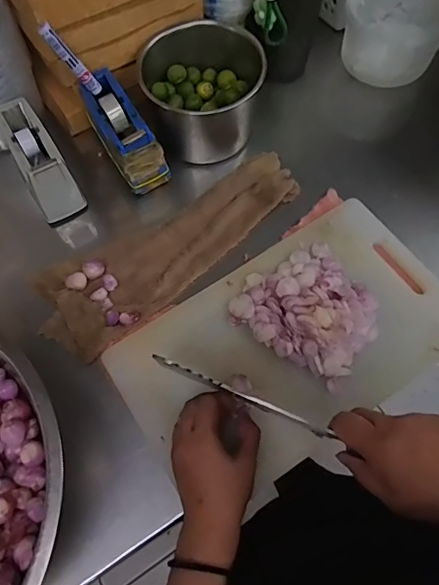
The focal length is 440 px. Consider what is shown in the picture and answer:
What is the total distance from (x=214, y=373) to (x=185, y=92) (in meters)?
0.386

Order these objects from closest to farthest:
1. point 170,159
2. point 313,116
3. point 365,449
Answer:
point 365,449 → point 170,159 → point 313,116

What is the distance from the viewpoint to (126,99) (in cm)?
53.9

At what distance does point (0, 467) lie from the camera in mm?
379

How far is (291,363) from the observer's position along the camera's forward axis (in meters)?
0.479

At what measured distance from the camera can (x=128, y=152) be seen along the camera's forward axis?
0.511 m

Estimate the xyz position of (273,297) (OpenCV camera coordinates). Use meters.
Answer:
(0.059, 0.006, 0.489)

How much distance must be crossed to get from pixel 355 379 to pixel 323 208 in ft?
0.724

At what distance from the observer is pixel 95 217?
0.850 metres

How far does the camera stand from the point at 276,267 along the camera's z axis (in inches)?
20.35

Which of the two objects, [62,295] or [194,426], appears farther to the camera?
[62,295]

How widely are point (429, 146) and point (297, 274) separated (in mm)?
364

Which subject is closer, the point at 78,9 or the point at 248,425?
the point at 248,425

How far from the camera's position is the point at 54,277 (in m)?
0.532

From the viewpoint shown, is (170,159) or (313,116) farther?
(313,116)

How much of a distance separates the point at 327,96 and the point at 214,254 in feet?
1.230

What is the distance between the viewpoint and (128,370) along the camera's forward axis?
466 millimetres

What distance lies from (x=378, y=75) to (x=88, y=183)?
51.7 cm

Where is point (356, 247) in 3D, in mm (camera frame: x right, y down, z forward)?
(163, -54, 536)

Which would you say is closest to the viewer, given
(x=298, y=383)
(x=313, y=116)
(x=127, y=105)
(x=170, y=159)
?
(x=298, y=383)

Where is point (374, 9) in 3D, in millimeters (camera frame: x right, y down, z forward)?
(205, -377, 597)

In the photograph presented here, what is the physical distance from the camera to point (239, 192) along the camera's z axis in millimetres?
572

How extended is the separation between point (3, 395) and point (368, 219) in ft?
1.481
